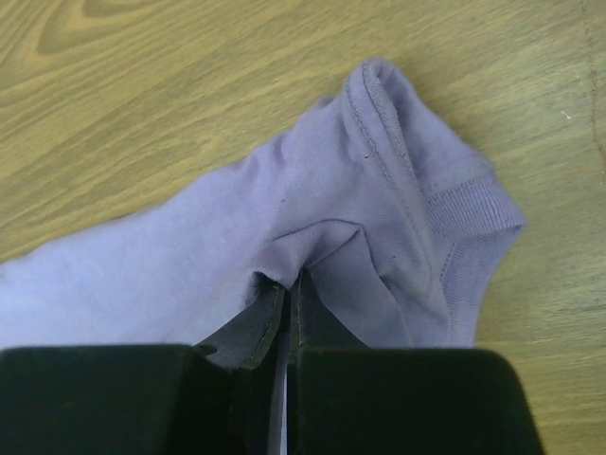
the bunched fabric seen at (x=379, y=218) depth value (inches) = 5.3
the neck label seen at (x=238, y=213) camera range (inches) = no neck label in view
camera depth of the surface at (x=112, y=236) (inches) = 7.4
